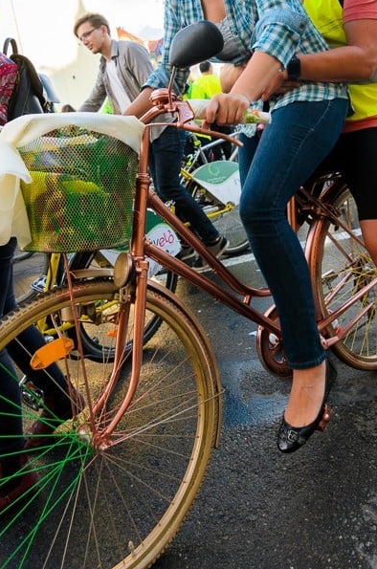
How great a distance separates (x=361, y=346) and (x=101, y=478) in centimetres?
129

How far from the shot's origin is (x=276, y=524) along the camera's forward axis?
1751 millimetres

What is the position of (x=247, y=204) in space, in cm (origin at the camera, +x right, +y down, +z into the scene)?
(19, -26, 171)

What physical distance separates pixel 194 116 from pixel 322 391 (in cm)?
105

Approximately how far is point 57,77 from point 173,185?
18613 mm

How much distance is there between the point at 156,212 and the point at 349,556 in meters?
1.12

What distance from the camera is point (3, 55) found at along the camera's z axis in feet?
5.62

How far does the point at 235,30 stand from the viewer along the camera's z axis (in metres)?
1.78

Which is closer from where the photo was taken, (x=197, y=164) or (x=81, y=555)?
(x=81, y=555)

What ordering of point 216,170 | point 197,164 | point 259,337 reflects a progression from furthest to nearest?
point 197,164
point 216,170
point 259,337

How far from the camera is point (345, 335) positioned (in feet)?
7.42

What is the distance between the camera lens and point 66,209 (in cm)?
131

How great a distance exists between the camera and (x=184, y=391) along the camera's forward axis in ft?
7.46

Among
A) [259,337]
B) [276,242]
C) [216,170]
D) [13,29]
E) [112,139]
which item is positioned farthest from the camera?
[13,29]

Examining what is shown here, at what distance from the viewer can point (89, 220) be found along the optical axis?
133 centimetres

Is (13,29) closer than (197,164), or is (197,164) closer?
(197,164)

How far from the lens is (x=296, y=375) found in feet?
6.31

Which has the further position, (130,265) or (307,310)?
(307,310)

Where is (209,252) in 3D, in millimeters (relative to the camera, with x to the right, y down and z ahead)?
(73, -114, 1886)

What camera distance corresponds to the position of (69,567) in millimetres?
1743

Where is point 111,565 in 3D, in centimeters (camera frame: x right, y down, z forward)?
(-23, 83, 173)

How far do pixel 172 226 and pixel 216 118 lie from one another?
42 centimetres

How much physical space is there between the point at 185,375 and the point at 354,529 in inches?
27.1
